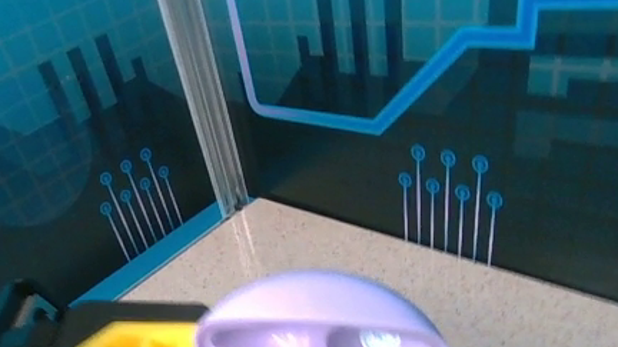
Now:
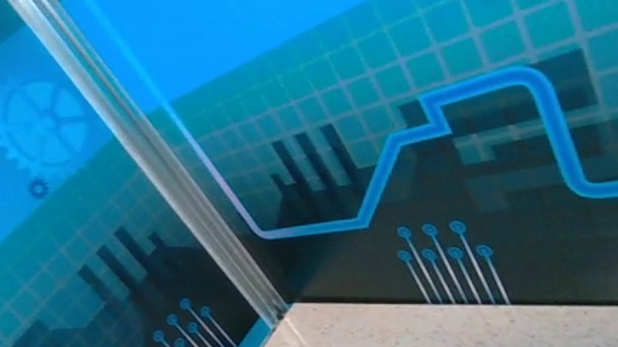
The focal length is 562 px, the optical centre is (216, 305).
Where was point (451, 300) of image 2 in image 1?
[430, 243]
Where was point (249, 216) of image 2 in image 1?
[251, 80]
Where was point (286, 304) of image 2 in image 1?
[249, 197]
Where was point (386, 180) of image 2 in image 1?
[429, 85]
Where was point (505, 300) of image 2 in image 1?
[487, 260]
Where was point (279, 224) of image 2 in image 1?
[281, 101]
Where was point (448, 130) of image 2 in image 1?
[531, 43]
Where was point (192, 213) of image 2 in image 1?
[188, 54]
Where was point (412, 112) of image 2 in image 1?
[503, 6]
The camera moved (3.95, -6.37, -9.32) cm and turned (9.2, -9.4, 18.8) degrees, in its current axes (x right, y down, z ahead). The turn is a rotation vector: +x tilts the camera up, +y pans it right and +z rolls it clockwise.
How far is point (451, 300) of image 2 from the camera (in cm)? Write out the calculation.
Same point in image 1: (430, 243)
Lens distortion: small
Without the rotation = (430, 243) rotated by (-9.2, 9.4, -18.8) degrees = (518, 245)
Parallax in x = 518 - 451 = 67 px
Pixels from centre = 518 - 216 = 302 px
Depth = (focal length * move right - pixels from centre * move ahead) / parallax = (562 * 3.95 - 302 * (-9.32)) / 67 = (2219.9 - (-2814.64)) / 67 = 5034.54 / 67 = 75.1 cm
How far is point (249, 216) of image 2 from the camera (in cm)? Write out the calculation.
Same point in image 1: (251, 80)
Lens distortion: small
Without the rotation = (251, 80) rotated by (-9.2, 9.4, -18.8) degrees = (282, 162)
Parallax in y = 162 - 216 = -54 px
Pixels from centre = 162 - 305 = -143 px
Depth = (focal length * move down - pixels from centre * move ahead) / parallax = (562 * (-6.37) - (-143) * (-9.32)) / (-54) = (-3579.94 - 1332.76) / (-54) = -4912.7 / (-54) = 91.0 cm
